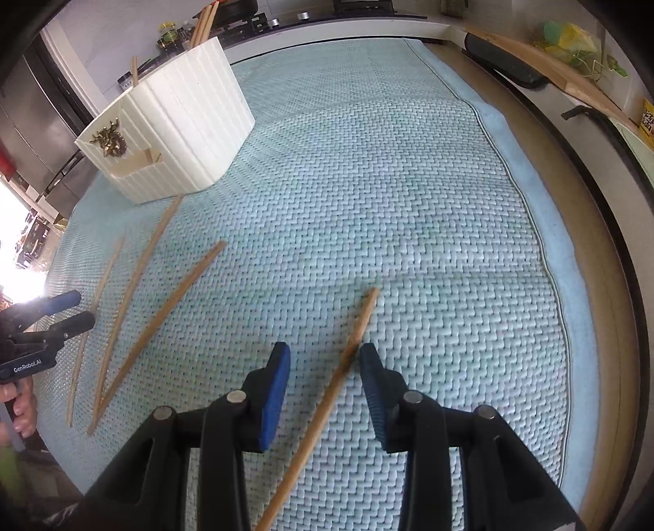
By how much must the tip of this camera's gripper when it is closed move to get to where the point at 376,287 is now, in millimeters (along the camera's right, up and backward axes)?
(29, 34, -10)

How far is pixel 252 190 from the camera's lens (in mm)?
191

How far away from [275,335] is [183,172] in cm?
16.8

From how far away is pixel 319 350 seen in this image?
0.432 ft

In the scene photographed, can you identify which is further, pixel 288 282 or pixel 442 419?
pixel 288 282

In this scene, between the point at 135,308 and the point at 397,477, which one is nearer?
the point at 397,477

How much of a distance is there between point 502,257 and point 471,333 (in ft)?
0.194

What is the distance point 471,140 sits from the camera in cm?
17.8

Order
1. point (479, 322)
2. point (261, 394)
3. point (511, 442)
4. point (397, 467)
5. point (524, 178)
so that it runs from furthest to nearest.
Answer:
point (524, 178) → point (479, 322) → point (397, 467) → point (261, 394) → point (511, 442)

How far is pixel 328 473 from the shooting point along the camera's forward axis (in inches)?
4.05

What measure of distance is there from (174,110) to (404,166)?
187mm

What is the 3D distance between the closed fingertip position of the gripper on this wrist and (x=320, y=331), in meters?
0.012

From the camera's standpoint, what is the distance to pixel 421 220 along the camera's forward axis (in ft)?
0.502

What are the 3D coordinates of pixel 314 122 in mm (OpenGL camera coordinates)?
(-9, 164, -220)

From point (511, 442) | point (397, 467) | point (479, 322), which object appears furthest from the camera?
point (479, 322)

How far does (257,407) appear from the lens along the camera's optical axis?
2.76 inches

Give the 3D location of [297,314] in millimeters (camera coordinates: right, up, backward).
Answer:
(-15, -18, -143)

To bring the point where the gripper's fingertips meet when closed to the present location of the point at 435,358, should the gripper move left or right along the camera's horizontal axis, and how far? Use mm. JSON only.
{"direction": "right", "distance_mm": 57}

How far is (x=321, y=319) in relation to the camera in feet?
0.455

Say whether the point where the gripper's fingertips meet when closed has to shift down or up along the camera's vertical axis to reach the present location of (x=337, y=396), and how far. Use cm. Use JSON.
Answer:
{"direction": "down", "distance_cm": 2.2}

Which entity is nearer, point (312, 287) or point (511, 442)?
point (511, 442)

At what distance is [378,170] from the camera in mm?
177

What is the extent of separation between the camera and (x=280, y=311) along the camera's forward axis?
0.476ft

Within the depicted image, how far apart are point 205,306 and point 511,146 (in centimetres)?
30.3

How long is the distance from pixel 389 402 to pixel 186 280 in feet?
0.528

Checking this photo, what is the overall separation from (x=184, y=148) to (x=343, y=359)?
20.0cm

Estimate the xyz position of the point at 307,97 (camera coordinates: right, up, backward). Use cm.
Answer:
(-2.0, 23.5, -25.5)
